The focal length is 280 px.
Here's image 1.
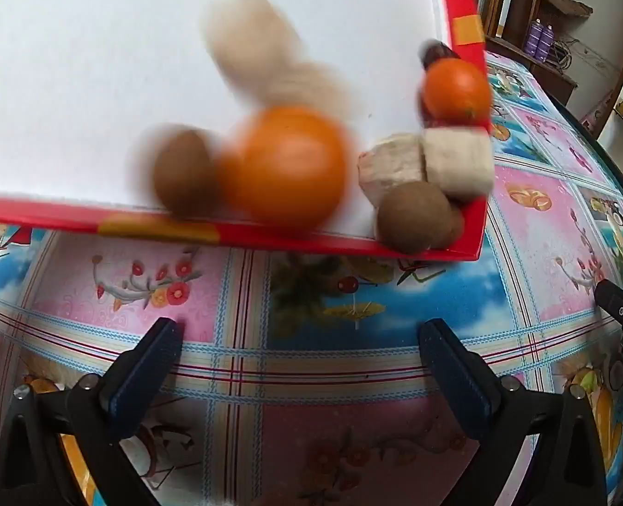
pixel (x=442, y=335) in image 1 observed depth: 10 centimeters
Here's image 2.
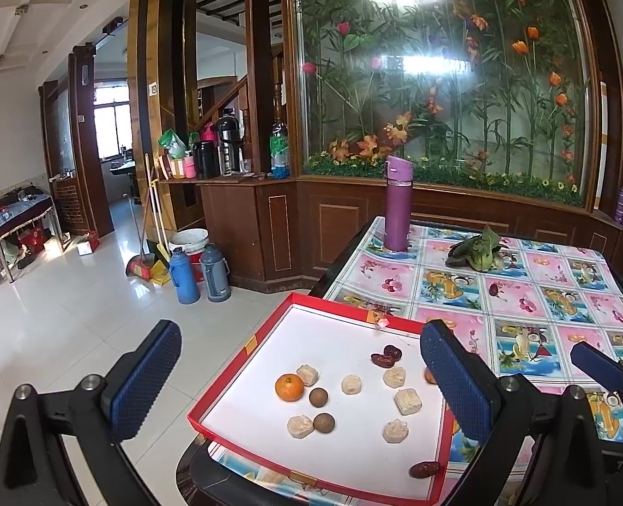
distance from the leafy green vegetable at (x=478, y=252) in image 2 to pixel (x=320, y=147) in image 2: 121 centimeters
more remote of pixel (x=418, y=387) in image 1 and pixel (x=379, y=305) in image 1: Pixel (x=379, y=305) in image 1
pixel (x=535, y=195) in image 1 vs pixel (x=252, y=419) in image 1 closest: Pixel (x=252, y=419) in image 1
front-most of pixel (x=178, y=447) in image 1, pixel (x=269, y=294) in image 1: Pixel (x=178, y=447) in image 1
